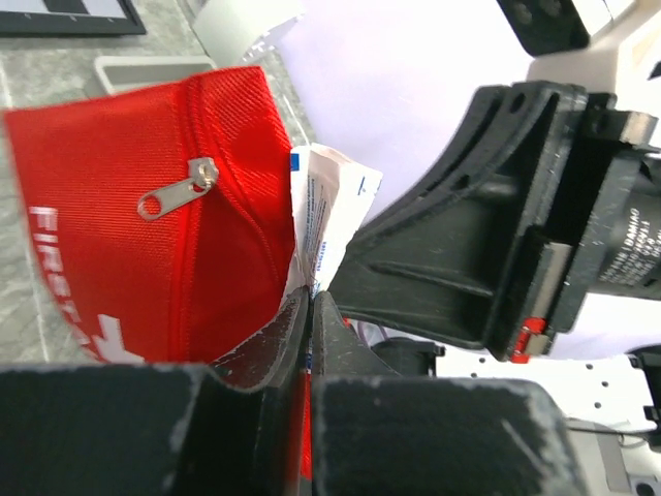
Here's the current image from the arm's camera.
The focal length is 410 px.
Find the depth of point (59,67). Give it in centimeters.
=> 32.4 centimeters
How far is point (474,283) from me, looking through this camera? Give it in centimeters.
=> 15.6 centimeters
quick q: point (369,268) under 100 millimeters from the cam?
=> No
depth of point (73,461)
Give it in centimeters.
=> 3.0 centimeters
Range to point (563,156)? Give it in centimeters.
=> 13.6 centimeters
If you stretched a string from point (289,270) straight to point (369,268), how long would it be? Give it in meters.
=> 0.032 meters
